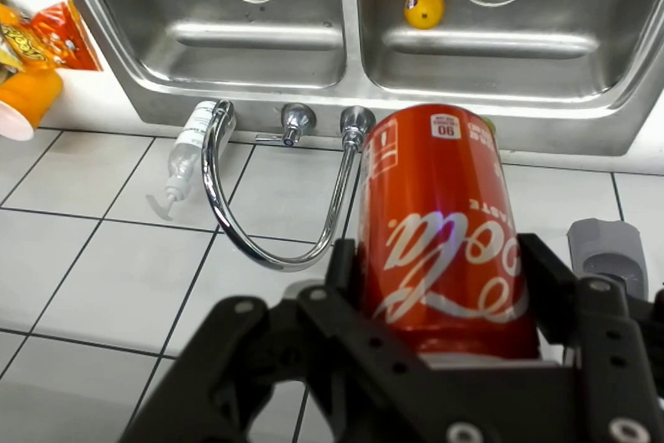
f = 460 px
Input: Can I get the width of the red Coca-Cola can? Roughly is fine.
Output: 5 centimetres
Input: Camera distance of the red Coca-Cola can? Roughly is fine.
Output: 14 centimetres
